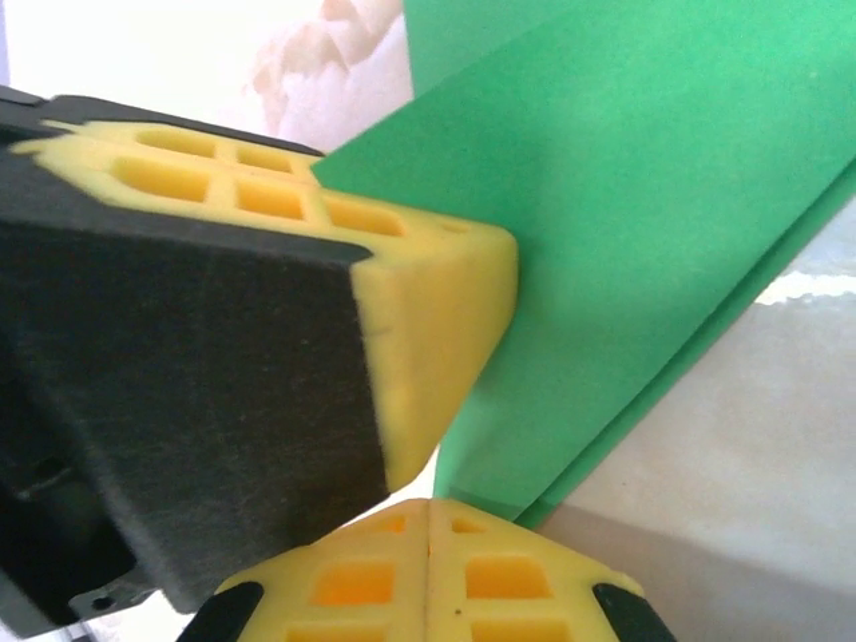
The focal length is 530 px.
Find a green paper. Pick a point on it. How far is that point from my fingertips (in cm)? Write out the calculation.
Where the fingertips would meet: pixel (431, 525), depth ≈ 9.3 cm
Green paper: pixel (649, 141), depth ≈ 7.1 cm
Ahead = object depth − fingertip depth = 7.1 − 9.3 = -2.2 cm
Right of the fingertips ≈ 2.9 cm
Down from the fingertips ≈ -6.0 cm
Total distance = √(ahead² + right² + down²) = √((-2.2)² + 2.9² + (-6.0)²) = 7.0 cm
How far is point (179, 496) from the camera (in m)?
0.064
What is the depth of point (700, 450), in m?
0.070
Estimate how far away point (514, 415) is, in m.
0.090
